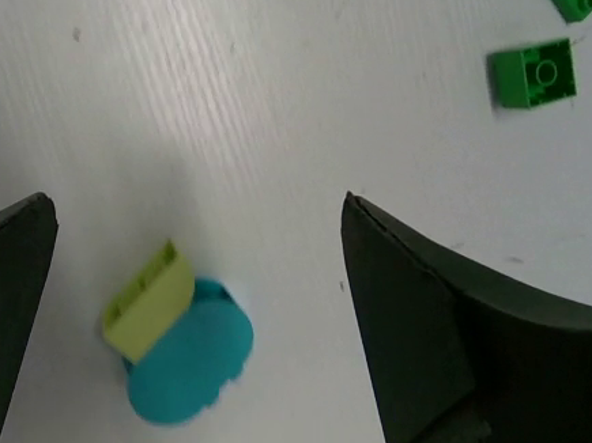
**Question:** The dark green lego near column 532, row 75 should sit in the middle of the final image. Adding canvas is not allowed, only trimming: which side, left or right?
**Answer:** left

**Question:** If someone accidentally deleted half the image and the dark green lego near column 532, row 75 vanished, which half went, right or left?
**Answer:** right

